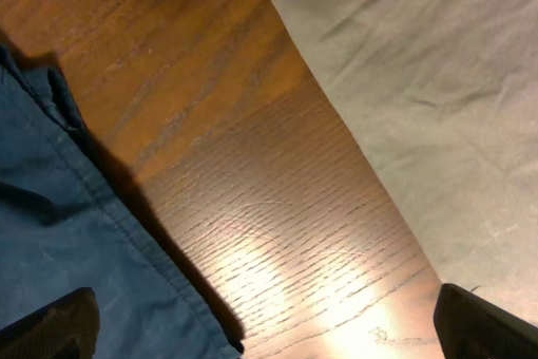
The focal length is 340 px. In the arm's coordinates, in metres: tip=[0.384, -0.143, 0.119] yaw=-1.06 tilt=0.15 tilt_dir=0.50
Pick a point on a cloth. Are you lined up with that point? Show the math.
Cloth: at (38, 235)
Going straight down, the gripper lands at: (264, 188)
Gap right in the image ≈ -0.155 m
Gap up in the image ≈ -0.036 m
Image right, in the arm's axes = (cos(yaw), sin(yaw)) = (cos(-1.06), sin(-1.06)) = (0.489, -0.872)
Image up, in the arm's axes = (-sin(yaw), cos(yaw)) = (0.872, 0.489)
Move = gap right × image right + gap up × image up = -0.155 × (0.489, -0.872) + (-0.036) × (0.872, 0.489) = (-0.107, 0.118) m
New position = tip + move = (0.384, -0.143) + (-0.107, 0.118) = (0.277, -0.025) m
Distance to move = √((-0.107)² + 0.118²) = 0.159 m
Lined up (within 0.02 m)? 0.159 ≥ 0.02, so no
